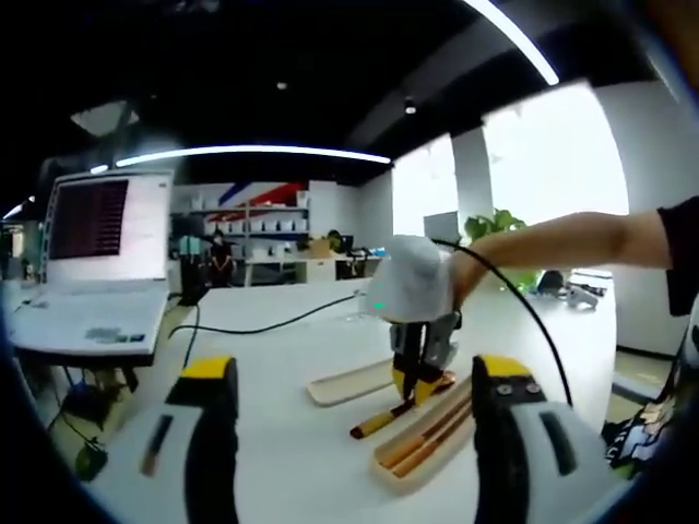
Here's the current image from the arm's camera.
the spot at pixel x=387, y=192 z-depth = 4.35 metres.
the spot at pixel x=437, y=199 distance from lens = 3.23 metres.
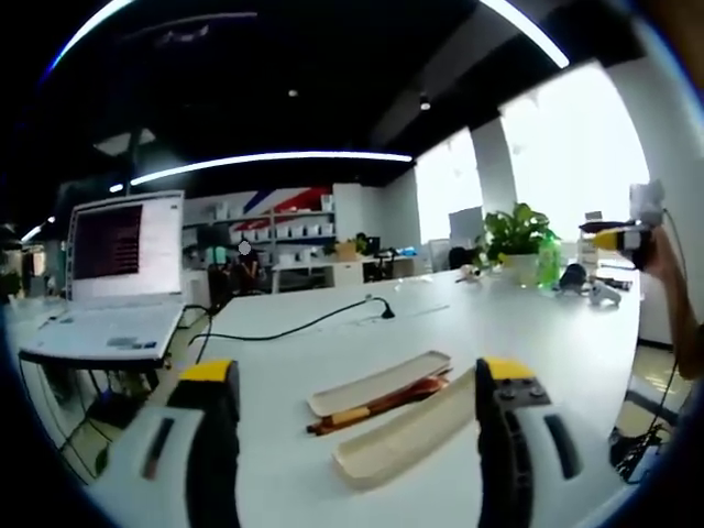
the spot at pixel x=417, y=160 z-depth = 3.97 metres.
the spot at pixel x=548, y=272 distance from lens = 0.67 metres.
